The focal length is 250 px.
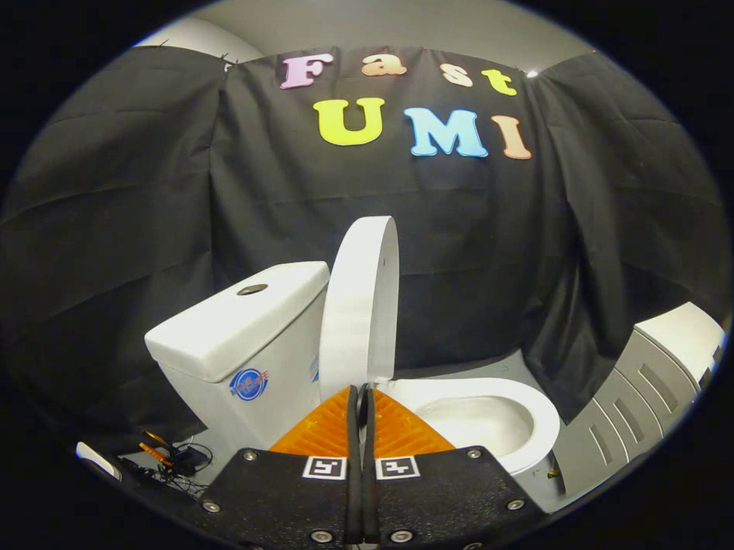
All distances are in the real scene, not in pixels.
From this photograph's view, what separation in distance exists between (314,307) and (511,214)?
1062 millimetres

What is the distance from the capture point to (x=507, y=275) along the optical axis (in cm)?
108.7

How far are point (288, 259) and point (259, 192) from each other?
368 millimetres

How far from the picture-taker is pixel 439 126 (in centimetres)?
96.6

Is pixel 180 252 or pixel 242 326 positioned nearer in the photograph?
pixel 242 326

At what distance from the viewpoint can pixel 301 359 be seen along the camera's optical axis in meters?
0.337

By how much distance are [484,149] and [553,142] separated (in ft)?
1.459

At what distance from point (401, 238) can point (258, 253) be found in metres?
0.609

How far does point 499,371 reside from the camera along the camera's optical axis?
103.8 cm

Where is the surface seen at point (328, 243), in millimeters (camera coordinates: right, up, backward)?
(-162, 152, -1050)

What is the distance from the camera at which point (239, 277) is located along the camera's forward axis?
1.013 m

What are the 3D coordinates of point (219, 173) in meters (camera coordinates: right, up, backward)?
(-0.658, 0.532, -0.914)

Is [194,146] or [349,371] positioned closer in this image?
[349,371]

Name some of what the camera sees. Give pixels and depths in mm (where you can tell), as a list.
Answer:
- open bowl (476, 421)
- seat ring (530, 406)
- tank (243, 321): 238 mm

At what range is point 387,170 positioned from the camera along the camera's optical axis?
1005 millimetres

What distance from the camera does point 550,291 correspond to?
1061mm

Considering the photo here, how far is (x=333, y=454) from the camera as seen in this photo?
74 millimetres

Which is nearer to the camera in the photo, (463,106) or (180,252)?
(180,252)
